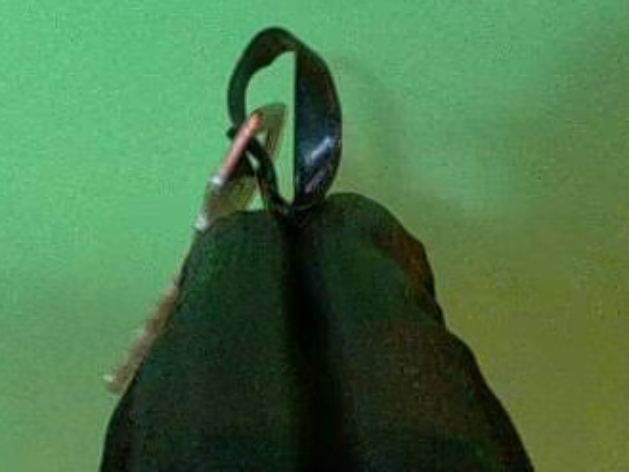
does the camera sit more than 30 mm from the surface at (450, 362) yes
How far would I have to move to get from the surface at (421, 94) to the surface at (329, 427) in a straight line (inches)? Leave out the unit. 2
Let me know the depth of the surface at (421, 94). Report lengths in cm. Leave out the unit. 11
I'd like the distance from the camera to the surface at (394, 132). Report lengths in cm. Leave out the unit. 11
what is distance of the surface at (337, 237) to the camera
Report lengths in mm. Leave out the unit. 84
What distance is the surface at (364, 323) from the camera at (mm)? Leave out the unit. 71
